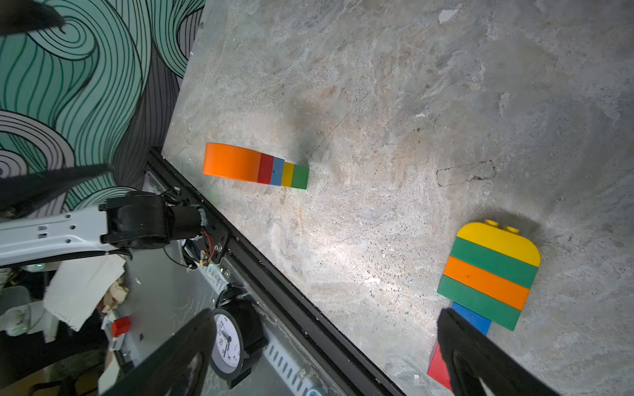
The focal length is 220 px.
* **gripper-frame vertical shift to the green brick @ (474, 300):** Down 9 cm.
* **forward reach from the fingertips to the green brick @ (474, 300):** 9 cm.
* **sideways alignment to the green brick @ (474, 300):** Right 14 cm.
